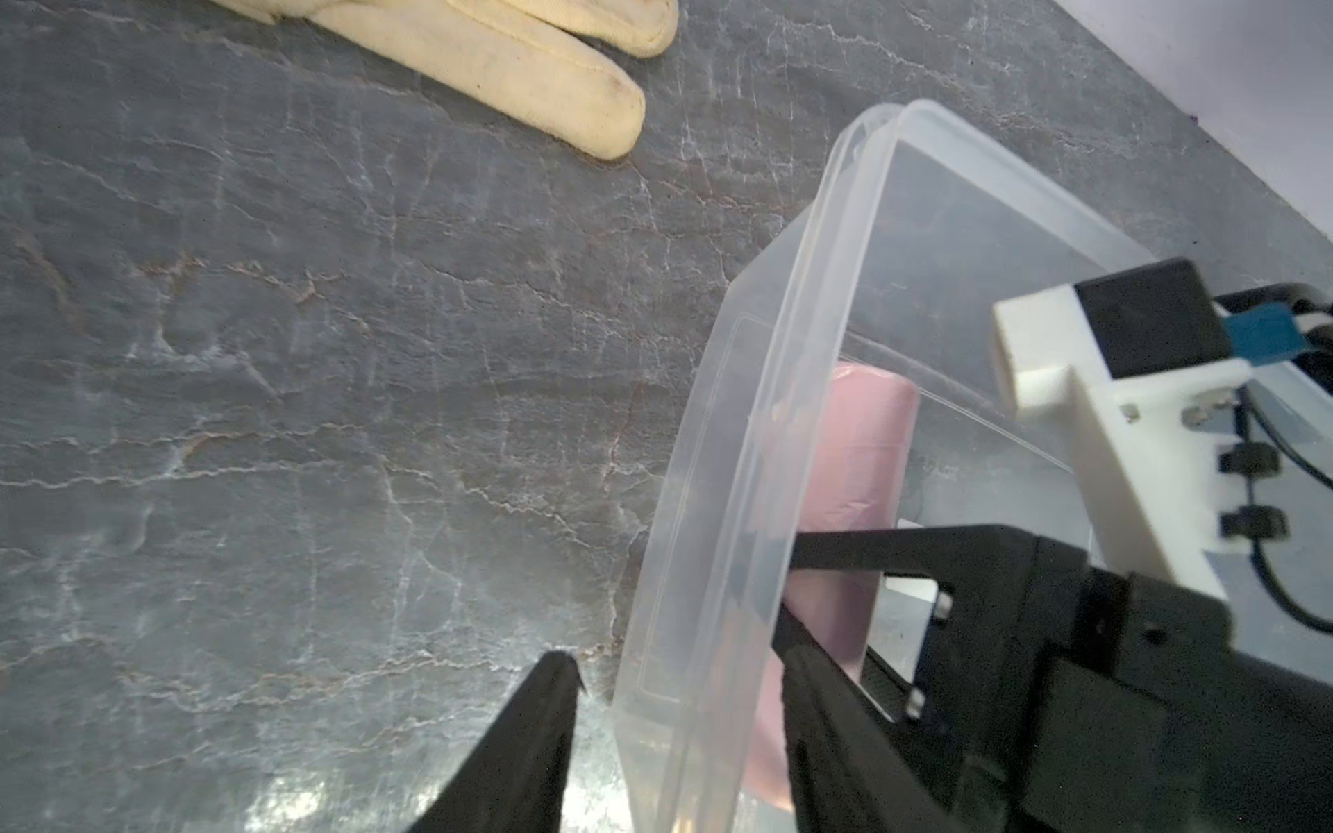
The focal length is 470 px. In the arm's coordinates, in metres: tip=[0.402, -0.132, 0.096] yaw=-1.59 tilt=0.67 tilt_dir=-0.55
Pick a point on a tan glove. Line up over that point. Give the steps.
Tan glove: at (483, 44)
Going straight down, the gripper lands at: (588, 581)
Gap right in the image: about -0.041 m
Gap up in the image: about 0.171 m
Image right, in the arm's axes = (cos(yaw), sin(yaw)) = (cos(-1.59), sin(-1.59)) = (-0.019, -1.000)
Image up, in the arm's axes = (-sin(yaw), cos(yaw)) = (1.000, -0.019)
Move = gap right * image right + gap up * image up = -0.041 * (-0.019, -1.000) + 0.171 * (1.000, -0.019) = (0.172, 0.038) m
Goal = tip + move = (0.402, -0.132) + (0.172, 0.038) = (0.574, -0.094) m
Distance to move = sqrt(0.172^2 + 0.038^2) = 0.176 m
Lined up already (within 0.02 m)? 0.176 >= 0.02, so no
